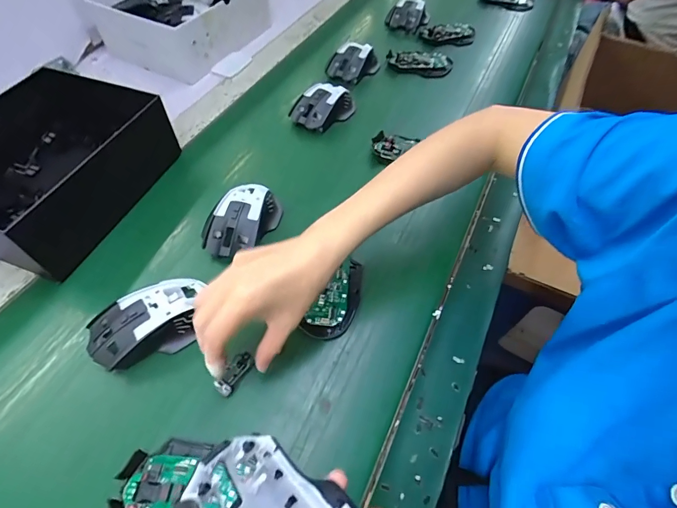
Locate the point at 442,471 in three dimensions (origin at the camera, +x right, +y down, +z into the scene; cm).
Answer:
(8.7, 18.4, 32.0)

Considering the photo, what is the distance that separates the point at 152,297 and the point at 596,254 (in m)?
0.389

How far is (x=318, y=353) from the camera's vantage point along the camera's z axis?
0.370 meters

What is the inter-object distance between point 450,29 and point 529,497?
0.729 metres

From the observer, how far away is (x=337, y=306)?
39.1 cm

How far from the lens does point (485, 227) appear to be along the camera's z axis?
468mm

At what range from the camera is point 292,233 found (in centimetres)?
82.0

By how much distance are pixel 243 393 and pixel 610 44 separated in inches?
28.83

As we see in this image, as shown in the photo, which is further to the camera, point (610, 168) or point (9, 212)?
point (9, 212)

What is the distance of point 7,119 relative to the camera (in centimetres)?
49.2

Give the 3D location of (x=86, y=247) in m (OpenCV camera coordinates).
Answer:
(-0.330, -0.008, 0.497)

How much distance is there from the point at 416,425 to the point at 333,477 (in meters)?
0.136

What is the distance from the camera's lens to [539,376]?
31.4cm

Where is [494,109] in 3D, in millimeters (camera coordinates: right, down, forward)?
(149, -138, 362)

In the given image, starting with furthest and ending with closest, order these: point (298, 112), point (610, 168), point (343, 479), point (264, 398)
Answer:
1. point (298, 112)
2. point (264, 398)
3. point (610, 168)
4. point (343, 479)

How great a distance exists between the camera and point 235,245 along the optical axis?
0.415 meters

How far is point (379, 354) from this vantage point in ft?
1.521

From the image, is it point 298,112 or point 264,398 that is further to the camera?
point 298,112

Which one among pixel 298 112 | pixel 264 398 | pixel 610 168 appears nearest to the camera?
pixel 610 168

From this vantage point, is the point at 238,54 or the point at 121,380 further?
the point at 238,54

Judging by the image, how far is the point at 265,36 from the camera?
0.705 metres

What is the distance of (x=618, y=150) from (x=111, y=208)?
55.4 cm
